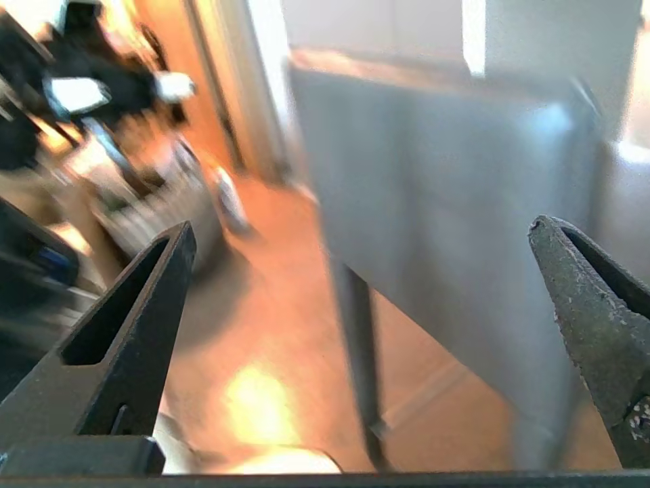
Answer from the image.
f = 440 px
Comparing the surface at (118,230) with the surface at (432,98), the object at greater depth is the surface at (118,230).
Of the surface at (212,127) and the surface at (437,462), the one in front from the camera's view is the surface at (437,462).
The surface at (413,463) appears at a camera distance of 0.9m.
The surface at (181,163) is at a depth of 1.4m.
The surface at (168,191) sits 1.4m from the camera.
